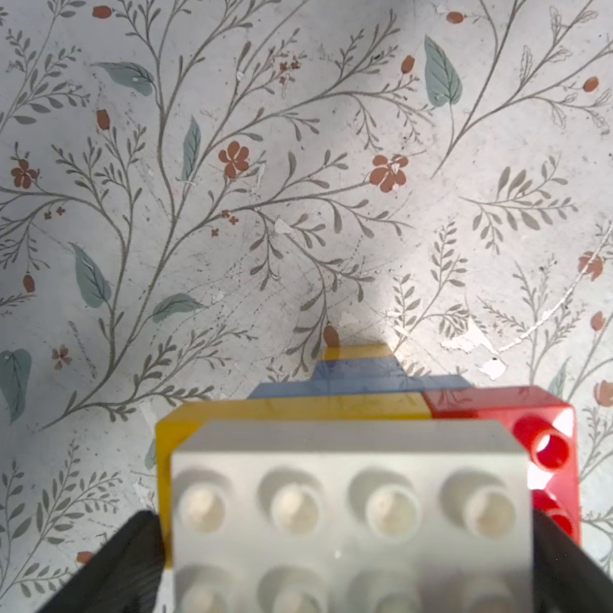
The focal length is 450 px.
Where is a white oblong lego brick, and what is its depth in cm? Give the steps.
Location: (480, 507)
Edge pixels: (446, 481), (514, 524)
Size in the image = sqrt((514 - 446)**2 + (524 - 481)**2) = 80 px
Physical size ~ 1.3 cm
Depth = focal length * physical size / size in the image = 450 * 1.3 / 80 = 7.3 cm
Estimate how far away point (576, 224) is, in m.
0.21
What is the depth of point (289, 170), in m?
0.22
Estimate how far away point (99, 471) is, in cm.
22.1
